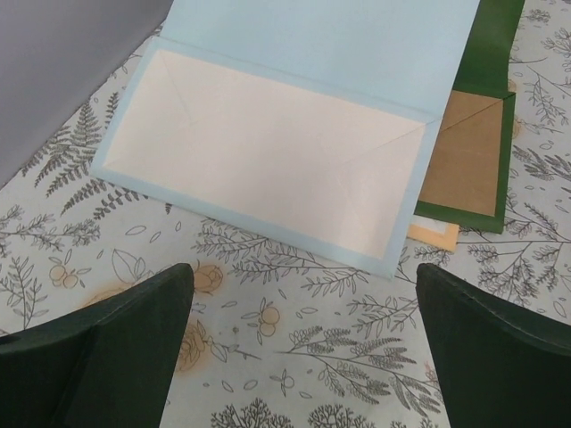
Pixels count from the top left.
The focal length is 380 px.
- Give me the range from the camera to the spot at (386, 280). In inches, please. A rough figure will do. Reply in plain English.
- Measured from the camera, the spot at (386, 280) is 9 in away.
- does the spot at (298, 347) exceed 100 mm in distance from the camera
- Yes.
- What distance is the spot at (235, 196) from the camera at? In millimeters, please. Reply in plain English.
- Along the camera's viewing axis, the spot at (235, 196) is 244 mm out.
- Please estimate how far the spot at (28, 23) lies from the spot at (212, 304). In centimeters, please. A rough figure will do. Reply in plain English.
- The vector from the spot at (28, 23) to the spot at (212, 304) has a length of 24 cm.
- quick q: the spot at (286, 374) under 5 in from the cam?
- No.
